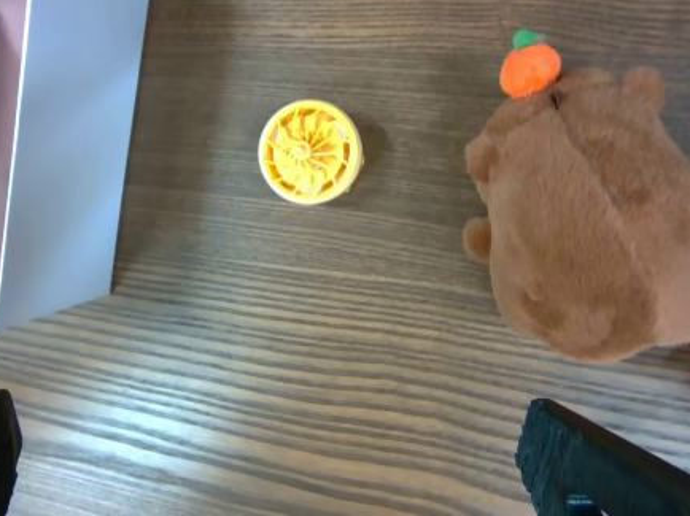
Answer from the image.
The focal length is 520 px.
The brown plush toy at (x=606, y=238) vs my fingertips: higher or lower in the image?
Higher
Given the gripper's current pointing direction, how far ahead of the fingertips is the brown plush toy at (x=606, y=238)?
0.08 metres
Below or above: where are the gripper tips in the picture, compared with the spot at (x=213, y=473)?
Above
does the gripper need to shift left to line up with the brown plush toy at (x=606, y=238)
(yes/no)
No
